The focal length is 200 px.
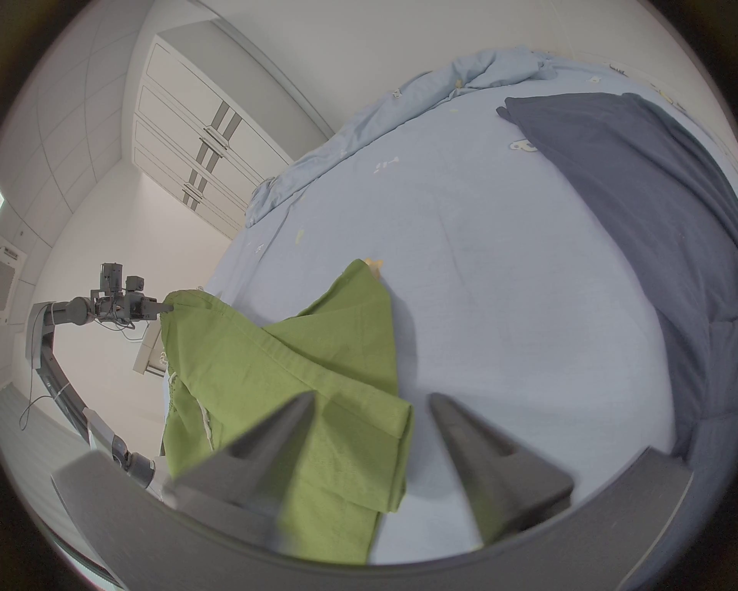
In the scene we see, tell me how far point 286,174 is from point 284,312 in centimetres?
75.9

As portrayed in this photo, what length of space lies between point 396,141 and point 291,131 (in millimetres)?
1211

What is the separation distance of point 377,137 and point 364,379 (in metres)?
0.58

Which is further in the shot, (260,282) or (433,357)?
(260,282)

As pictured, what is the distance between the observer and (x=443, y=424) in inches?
3.06

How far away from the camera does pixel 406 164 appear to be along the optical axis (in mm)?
266

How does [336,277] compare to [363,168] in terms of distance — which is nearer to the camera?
[336,277]

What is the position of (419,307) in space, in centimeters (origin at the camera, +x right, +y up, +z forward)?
(3.6, -0.8, 13.7)

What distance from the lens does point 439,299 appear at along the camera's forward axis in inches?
5.18

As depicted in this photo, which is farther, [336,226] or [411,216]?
[336,226]

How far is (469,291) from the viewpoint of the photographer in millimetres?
121

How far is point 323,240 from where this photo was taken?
278mm

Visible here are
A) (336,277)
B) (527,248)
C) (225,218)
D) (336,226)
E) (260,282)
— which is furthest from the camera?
(225,218)

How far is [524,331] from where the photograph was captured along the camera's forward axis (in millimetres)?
90

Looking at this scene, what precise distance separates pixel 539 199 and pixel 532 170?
4.7cm

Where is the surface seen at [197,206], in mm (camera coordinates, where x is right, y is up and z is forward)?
(-1807, 940, 1598)

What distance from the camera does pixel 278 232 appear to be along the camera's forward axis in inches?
18.10

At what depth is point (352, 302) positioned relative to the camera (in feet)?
0.55

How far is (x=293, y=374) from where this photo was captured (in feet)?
0.44

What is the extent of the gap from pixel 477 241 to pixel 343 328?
11.9cm

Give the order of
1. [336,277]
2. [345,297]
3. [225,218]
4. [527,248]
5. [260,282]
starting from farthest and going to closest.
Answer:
[225,218] → [260,282] → [336,277] → [345,297] → [527,248]

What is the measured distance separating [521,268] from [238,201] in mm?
2032

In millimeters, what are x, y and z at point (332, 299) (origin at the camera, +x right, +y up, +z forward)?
(-34, -3, 186)
